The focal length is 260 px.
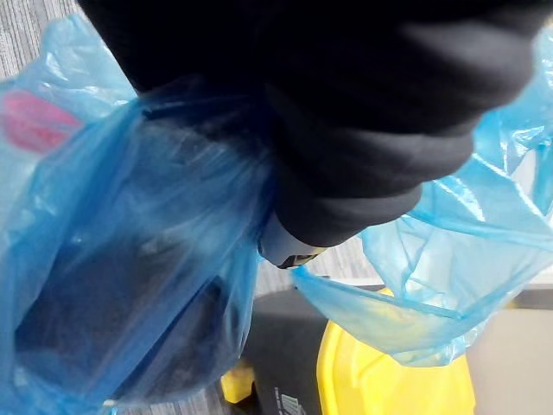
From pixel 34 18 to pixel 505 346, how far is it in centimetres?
108.9

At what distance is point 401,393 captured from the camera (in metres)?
0.348

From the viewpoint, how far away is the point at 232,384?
1.915 feet

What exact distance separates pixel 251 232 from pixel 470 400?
0.604m

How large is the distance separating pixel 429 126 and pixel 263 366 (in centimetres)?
49.9

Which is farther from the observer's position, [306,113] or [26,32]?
[26,32]

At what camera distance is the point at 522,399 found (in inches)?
17.10

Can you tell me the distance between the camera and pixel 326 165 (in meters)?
0.060

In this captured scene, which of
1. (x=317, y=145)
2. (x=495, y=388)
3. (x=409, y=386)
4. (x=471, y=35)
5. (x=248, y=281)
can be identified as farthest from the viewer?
(x=495, y=388)

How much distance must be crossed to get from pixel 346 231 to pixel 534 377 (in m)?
0.584

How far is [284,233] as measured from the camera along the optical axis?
80mm

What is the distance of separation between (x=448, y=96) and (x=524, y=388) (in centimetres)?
62.9

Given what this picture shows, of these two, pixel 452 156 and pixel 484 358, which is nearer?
pixel 452 156

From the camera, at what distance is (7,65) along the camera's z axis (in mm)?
479

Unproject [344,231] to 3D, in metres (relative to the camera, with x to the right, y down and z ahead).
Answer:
(0.018, 0.005, 0.075)

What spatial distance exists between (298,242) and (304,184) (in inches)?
0.78

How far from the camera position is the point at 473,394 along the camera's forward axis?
0.495 m

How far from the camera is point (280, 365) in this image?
1.325 feet

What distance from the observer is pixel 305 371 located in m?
0.354

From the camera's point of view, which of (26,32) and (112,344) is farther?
(26,32)

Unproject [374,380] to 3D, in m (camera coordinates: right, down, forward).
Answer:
(0.115, 0.207, 0.324)

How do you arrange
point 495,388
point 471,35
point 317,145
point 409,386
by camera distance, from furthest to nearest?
point 495,388 → point 409,386 → point 317,145 → point 471,35

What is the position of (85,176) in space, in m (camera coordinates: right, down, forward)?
(-0.082, -0.016, 0.108)
